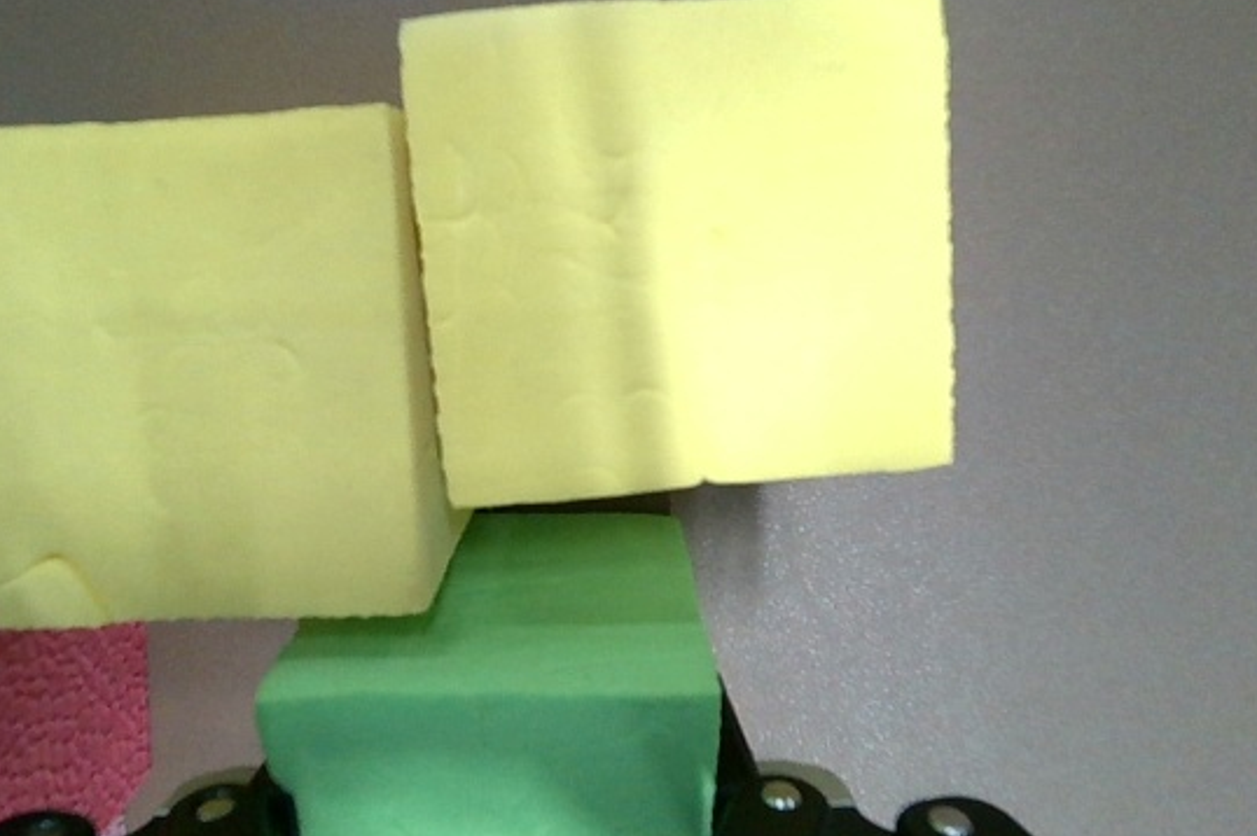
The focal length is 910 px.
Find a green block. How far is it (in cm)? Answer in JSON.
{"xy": [496, 760], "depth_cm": 11.1}
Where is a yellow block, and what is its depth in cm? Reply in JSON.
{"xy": [181, 325], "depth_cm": 11.0}
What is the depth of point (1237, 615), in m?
0.175
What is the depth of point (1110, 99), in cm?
15.9
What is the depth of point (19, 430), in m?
0.113
